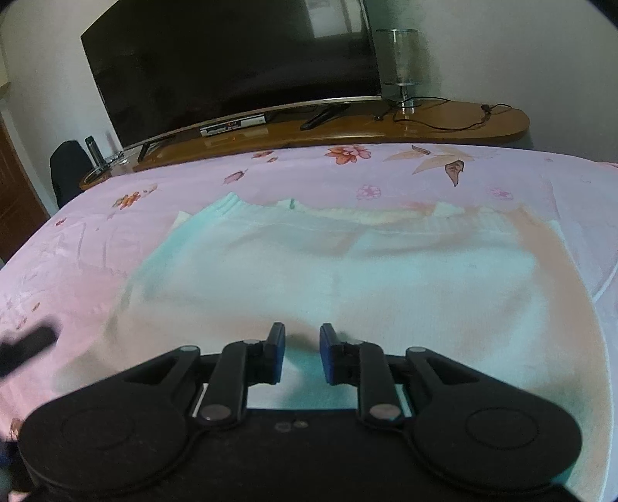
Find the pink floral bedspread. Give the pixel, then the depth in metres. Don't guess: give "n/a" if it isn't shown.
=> (502, 182), 0.268 meters
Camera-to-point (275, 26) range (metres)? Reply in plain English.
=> Close to 0.612 meters.
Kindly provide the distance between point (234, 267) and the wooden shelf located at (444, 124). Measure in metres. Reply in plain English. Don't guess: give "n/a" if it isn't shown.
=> Roughly 0.698 meters in a straight line.
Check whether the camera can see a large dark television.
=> yes
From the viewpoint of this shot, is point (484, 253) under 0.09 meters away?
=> no
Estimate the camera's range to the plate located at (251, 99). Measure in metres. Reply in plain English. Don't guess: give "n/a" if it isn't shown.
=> n/a
